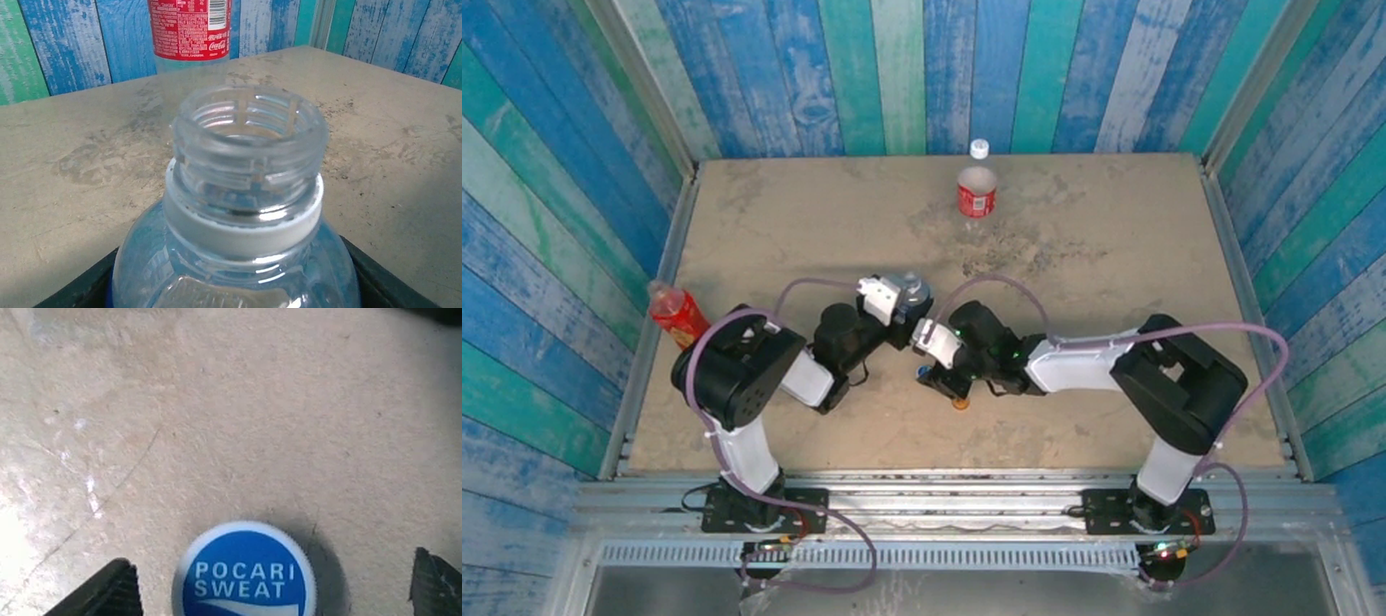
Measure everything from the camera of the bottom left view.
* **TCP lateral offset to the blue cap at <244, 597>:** left 0.006 m
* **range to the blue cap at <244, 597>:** 0.100 m
